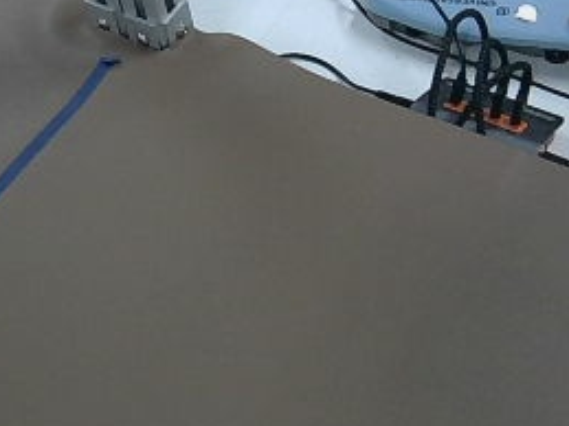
Operator: So how far away from us is the spot at <42, 374> in this picture? Reply in plain English.
Robot: The spot at <42, 374> is at a depth of 53.0 centimeters.
Operator: So how far away from us is the spot at <201, 275> in this picture? Reply in plain English.
Robot: The spot at <201, 275> is at a depth of 55.7 centimeters.
Operator: So how far away from us is the spot at <157, 117> in this picture? Reply in plain English.
Robot: The spot at <157, 117> is at a depth of 62.9 centimeters.
Operator: So how far away from us is the spot at <255, 216> in this picture? Reply in plain English.
Robot: The spot at <255, 216> is at a depth of 57.7 centimeters.
Operator: So how far away from us is the spot at <409, 31> in this picture? Reply in plain English.
Robot: The spot at <409, 31> is at a depth of 78.4 centimeters.
